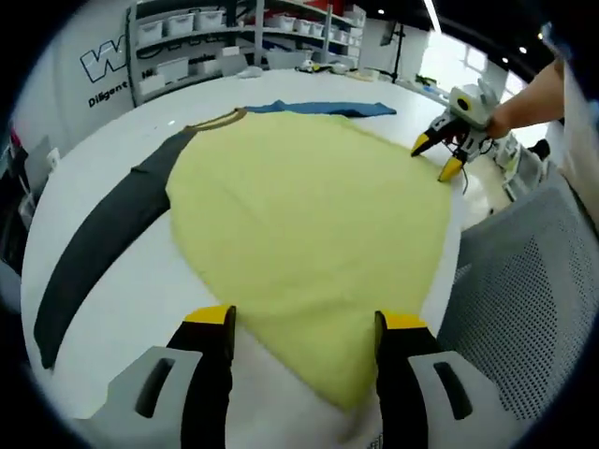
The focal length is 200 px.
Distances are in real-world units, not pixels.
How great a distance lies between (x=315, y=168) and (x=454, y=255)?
19.3 cm

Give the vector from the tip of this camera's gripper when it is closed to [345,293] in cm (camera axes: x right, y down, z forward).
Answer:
(3.4, 0.1, 1.5)

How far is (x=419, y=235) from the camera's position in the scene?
183mm

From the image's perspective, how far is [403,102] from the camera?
0.697 m

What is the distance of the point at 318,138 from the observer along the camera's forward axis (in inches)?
11.54

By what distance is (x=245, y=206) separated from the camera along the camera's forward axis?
18.6cm

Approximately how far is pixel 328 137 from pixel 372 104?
0.371 m

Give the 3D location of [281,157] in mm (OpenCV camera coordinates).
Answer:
(-28, -86, 246)

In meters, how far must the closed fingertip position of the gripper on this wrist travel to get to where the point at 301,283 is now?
0.019

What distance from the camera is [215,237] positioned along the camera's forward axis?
160mm

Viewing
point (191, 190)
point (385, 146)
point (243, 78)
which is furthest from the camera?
point (243, 78)

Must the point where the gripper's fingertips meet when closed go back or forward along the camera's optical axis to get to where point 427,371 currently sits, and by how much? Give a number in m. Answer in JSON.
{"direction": "back", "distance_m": 0.076}

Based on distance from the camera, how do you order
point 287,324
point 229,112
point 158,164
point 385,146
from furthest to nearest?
point 229,112 > point 385,146 > point 158,164 > point 287,324

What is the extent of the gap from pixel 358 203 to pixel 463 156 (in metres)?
0.224

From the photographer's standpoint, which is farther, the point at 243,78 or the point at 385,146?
the point at 243,78

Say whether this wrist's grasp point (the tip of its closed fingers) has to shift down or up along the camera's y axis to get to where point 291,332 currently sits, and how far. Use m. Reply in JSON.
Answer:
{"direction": "down", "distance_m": 0.021}

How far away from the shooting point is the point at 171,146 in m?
0.260

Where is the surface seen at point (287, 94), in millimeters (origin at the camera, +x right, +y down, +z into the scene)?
(-46, -389, 502)

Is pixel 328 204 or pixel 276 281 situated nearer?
pixel 276 281

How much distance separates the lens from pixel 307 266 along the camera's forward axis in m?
0.152

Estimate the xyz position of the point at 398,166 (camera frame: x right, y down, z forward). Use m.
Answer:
(0.142, -0.086, 0.265)

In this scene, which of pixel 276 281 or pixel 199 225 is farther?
pixel 199 225

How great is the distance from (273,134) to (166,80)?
86.83 inches

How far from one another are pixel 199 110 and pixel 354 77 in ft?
3.684

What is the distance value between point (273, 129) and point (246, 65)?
7.289 feet

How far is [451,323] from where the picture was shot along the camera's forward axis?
0.125 metres

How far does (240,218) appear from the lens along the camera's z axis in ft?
0.578
